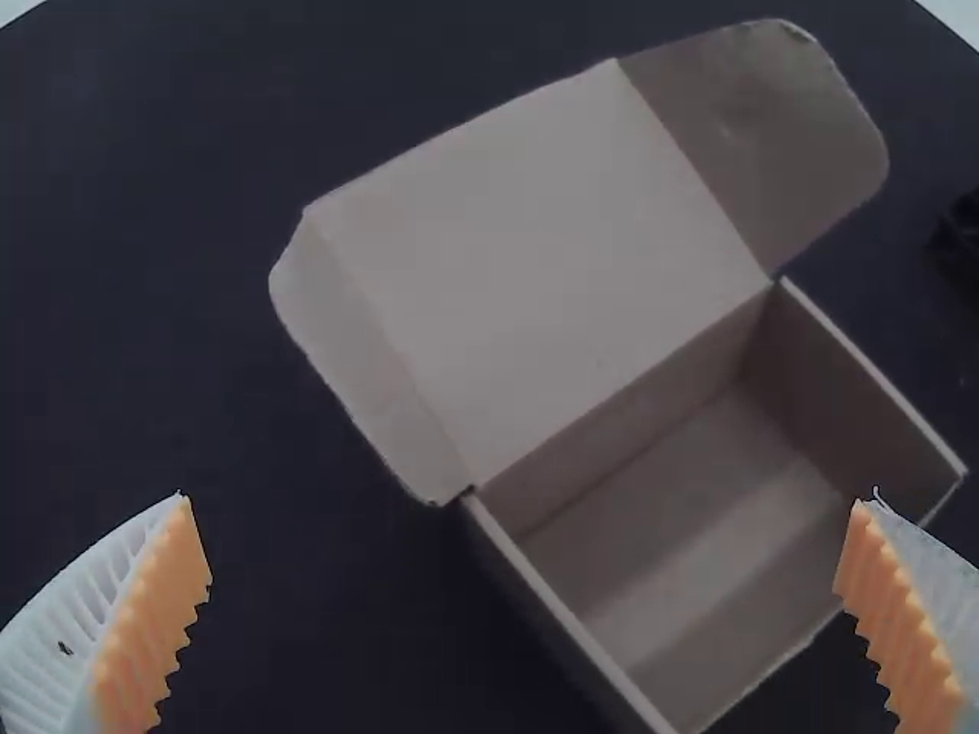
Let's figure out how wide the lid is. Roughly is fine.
5 inches.

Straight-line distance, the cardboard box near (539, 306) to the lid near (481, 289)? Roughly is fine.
1 inch.

